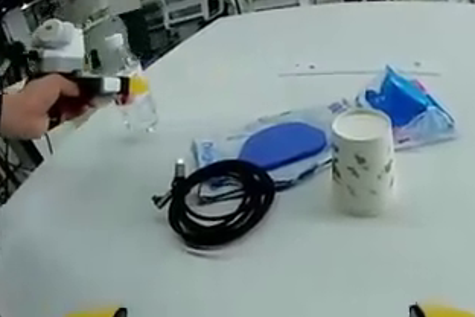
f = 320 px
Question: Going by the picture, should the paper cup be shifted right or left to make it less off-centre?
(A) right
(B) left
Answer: (B) left

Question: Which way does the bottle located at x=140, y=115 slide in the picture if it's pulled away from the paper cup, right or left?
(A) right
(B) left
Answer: (B) left

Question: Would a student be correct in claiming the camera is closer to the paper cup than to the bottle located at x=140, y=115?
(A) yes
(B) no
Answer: (A) yes

